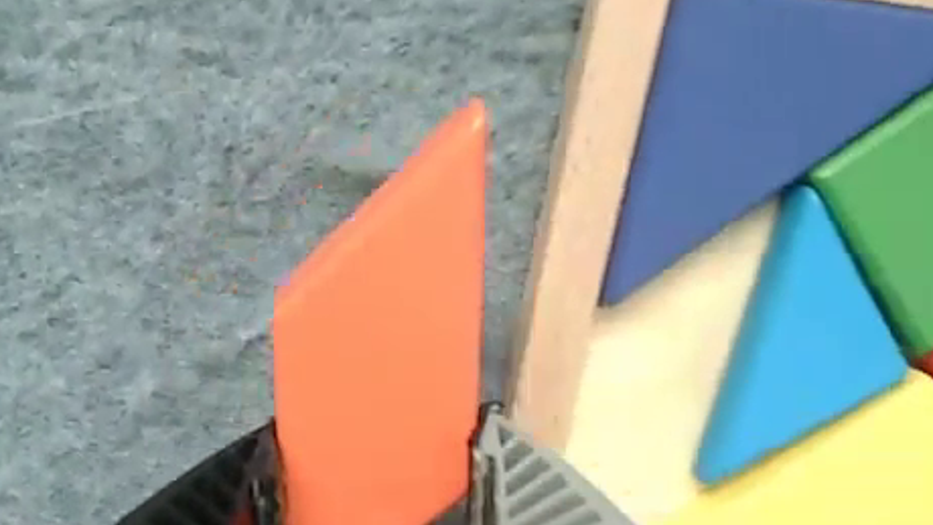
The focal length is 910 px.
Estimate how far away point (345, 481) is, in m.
0.127
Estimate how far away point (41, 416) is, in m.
0.150
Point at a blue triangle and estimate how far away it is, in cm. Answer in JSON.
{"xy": [804, 341], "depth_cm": 13.6}
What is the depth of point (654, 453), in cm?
14.6
